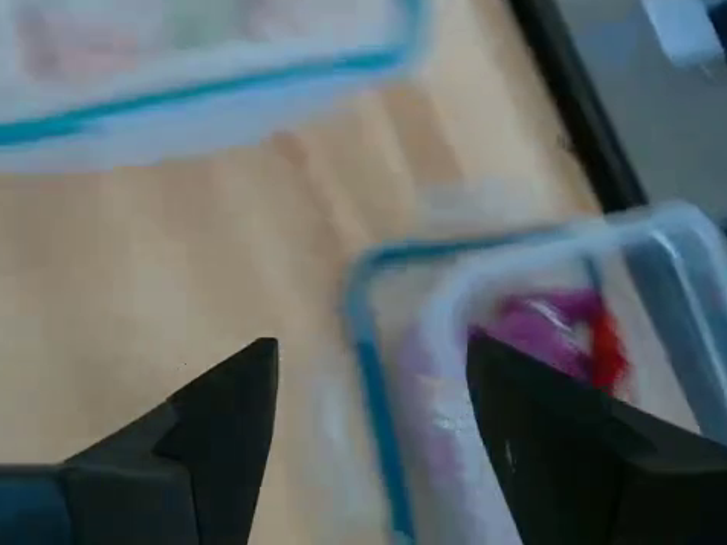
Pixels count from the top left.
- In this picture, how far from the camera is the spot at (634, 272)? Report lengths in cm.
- Approximately 33.2 centimeters
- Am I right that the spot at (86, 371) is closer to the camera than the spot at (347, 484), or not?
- Yes
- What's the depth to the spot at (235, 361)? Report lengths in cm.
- Approximately 9.0 centimeters
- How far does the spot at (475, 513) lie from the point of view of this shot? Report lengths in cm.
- Approximately 23.8 centimeters
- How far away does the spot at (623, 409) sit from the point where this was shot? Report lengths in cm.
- Approximately 7.3 centimeters
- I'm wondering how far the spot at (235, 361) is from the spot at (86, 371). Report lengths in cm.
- Approximately 12.2 centimeters
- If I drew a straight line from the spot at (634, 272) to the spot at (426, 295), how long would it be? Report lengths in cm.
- Approximately 16.2 centimeters
